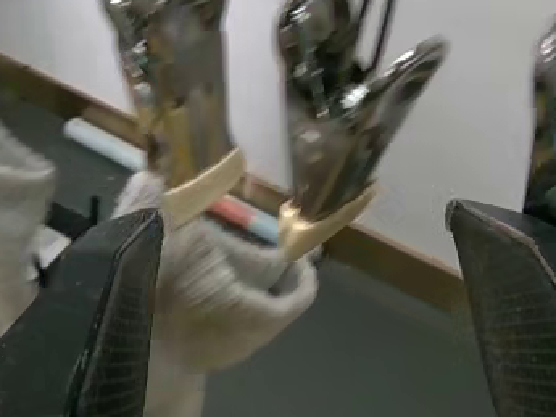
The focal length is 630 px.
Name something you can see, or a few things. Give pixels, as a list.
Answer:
- clip (179, 105)

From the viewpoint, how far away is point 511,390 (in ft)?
0.282

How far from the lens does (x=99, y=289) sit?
0.246 feet

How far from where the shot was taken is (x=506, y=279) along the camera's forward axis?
8.7 cm

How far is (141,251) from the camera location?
0.089 m

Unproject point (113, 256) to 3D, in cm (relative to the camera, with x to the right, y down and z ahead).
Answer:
(-2.1, 0.6, 8.2)

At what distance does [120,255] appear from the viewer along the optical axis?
0.082 metres

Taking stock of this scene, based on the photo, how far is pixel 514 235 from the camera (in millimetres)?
85

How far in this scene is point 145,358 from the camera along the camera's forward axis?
8.9cm

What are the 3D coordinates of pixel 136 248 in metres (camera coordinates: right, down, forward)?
(-0.019, 0.005, 0.086)

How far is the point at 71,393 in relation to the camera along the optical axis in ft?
0.204

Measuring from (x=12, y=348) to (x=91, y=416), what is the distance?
0.012 metres
